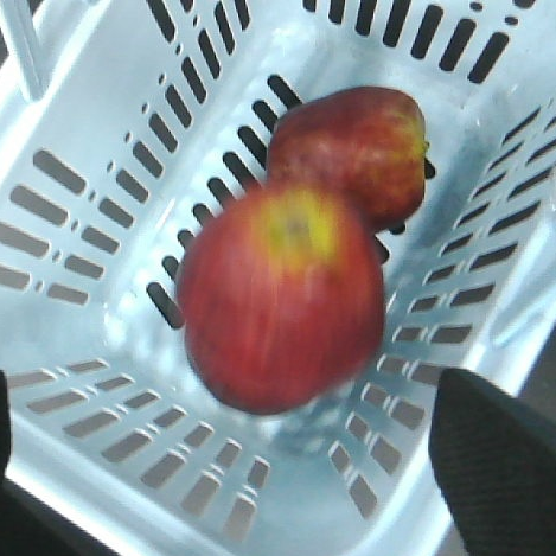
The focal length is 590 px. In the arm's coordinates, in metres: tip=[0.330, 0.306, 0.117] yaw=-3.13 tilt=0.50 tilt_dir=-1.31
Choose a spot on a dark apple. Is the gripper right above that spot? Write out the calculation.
Dark apple: pixel (279, 293)
Spot straight below the gripper: (256, 377)
Offset right in the image ≈ 0.008 m
Offset up in the image ≈ 0.030 m
Image right, in the arm's axes = (cos(yaw), sin(yaw)) = (cos(-3.13), sin(-3.13)) = (-1.000, -0.012)
Image up, in the arm's axes = (-sin(yaw), cos(yaw)) = (0.012, -1.000)
Move = offset right × image right + offset up × image up = 0.008 × (-1.000, -0.012) + 0.030 × (0.012, -1.000) = (-0.008, -0.030) m
New position = tip + move = (0.330, 0.306) + (-0.008, -0.030) = (0.322, 0.276) m
Distance to move = √((-0.008)² + (-0.030)²) = 0.031 m
Lined up (within 0.02 m)? 0.031 ≥ 0.02, so no
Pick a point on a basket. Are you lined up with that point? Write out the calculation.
Basket: pixel (34, 255)
Spot straight below the gripper: (256, 377)
Offset right in the image ≈ -0.095 m
Offset up in the image ≈ 0.047 m
Image right, in the arm's axes = (cos(yaw), sin(yaw)) = (cos(-3.13), sin(-3.13)) = (-1.000, -0.012)
Image up, in the arm's axes = (-sin(yaw), cos(yaw)) = (0.012, -1.000)
Move = offset right × image right + offset up × image up = -0.095 × (-1.000, -0.012) + 0.047 × (0.012, -1.000) = (0.096, -0.046) m
New position = tip + move = (0.330, 0.306) + (0.096, -0.046) = (0.426, 0.260) m
Distance to move = √(0.096² + (-0.046)²) = 0.106 m
Lined up (within 0.02 m)? 0.106 ≥ 0.02, so no
